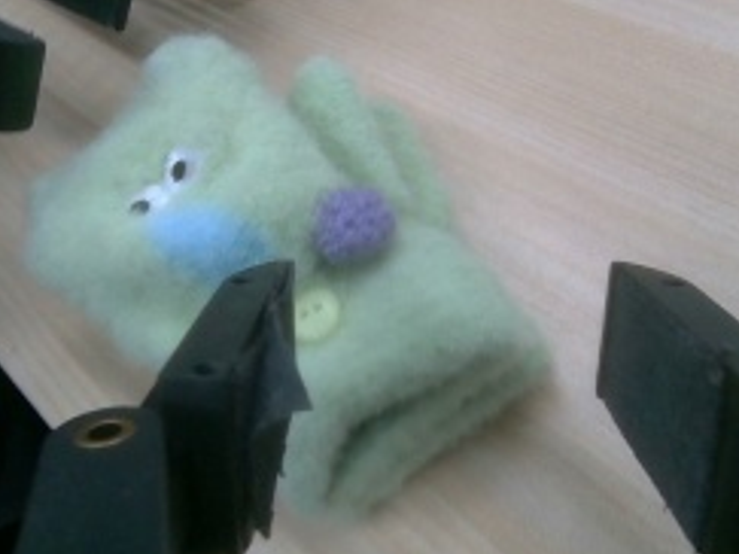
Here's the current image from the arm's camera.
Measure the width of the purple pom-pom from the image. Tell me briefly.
The purple pom-pom has a width of 0.6 in.

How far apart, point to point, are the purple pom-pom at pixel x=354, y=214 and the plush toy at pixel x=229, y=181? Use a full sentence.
Going straight from the purple pom-pom at pixel x=354, y=214 to the plush toy at pixel x=229, y=181 covers 1.1 in.

